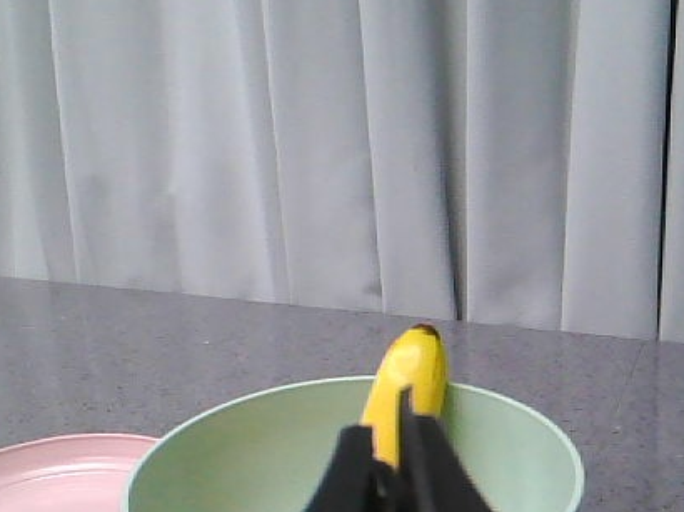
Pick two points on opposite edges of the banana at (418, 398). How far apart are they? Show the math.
Physical size ~ 4.0 cm
Opposite edges: (372, 383), (445, 408)
Size in pixels = sqrt((445 - 372)**2 + (408 - 383)**2) = 77 px
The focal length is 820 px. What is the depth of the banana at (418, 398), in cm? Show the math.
Distance from the camera = focal length * physical size / size in pixels = 820 * 4.0 / 77 = 42.6 cm
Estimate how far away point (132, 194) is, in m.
1.000
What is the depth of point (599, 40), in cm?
73.6
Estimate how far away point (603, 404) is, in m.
0.650
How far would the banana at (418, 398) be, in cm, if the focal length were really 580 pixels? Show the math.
Distance from the camera = focal length * physical size / size in pixels = 580 * 4.0 / 77 = 30.1 cm
